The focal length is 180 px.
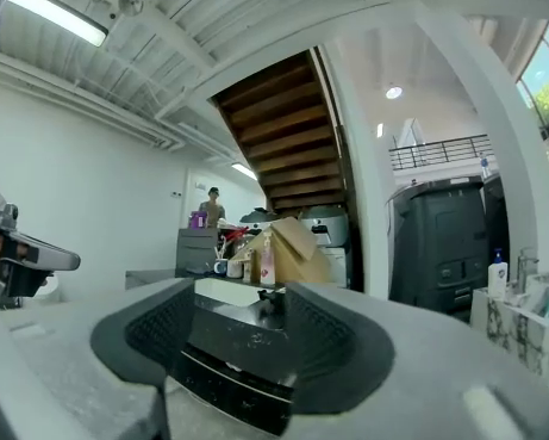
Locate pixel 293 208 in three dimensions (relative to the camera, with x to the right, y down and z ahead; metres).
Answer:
(0.316, -0.193, 3.004)

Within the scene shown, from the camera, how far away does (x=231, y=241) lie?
4.414ft

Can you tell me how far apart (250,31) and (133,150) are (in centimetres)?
222.7

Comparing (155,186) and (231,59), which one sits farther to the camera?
(155,186)

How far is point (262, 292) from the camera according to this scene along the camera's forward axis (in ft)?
1.93

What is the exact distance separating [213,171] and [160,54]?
2.44 m

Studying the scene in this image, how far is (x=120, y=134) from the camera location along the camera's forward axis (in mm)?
1810

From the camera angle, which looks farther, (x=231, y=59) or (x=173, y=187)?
(x=173, y=187)

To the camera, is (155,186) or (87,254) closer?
(87,254)

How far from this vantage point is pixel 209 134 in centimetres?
258.8

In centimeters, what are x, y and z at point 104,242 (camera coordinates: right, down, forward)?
(-215.1, 37.1, 171.3)

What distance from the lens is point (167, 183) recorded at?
8.383ft

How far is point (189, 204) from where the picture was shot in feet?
9.70

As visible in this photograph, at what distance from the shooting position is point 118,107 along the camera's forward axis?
1.41 meters

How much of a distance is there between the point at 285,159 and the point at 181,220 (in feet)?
6.45

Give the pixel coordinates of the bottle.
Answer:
(267, 256)

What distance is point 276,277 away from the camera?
93.8 centimetres

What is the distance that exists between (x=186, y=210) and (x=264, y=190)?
4.642ft
